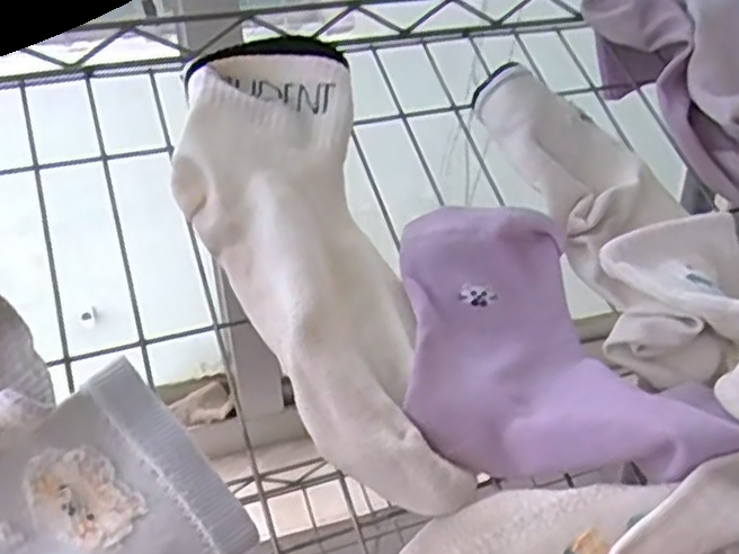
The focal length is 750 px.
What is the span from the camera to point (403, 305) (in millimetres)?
333

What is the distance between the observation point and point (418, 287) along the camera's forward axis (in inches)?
13.12

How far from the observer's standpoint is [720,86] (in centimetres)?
40.4

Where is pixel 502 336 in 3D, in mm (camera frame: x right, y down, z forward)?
(60, 27, 335)

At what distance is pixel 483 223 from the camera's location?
348mm

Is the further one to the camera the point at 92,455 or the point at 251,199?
the point at 251,199

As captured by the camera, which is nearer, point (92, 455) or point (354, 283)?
point (92, 455)

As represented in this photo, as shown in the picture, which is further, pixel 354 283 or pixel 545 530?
pixel 354 283

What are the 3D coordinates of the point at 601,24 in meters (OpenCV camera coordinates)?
(0.141, -0.154, 0.449)

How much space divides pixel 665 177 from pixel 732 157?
0.042 metres

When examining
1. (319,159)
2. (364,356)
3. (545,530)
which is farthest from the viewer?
(319,159)

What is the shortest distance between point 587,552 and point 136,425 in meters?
0.178

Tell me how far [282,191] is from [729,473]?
0.708 ft

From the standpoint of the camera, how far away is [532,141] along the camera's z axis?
0.376 metres

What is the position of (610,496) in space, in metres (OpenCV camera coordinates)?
(0.092, 0.084, 0.283)

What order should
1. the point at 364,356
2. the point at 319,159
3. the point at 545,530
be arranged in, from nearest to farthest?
the point at 545,530 < the point at 364,356 < the point at 319,159

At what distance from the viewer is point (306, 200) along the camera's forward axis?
0.337m

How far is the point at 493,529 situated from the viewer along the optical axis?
28.4 centimetres

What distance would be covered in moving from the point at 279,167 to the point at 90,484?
15.0 centimetres

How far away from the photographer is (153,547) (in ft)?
0.877

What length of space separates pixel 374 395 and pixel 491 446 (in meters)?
0.053

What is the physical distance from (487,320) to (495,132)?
0.110 meters

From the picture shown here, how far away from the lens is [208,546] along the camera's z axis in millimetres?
276
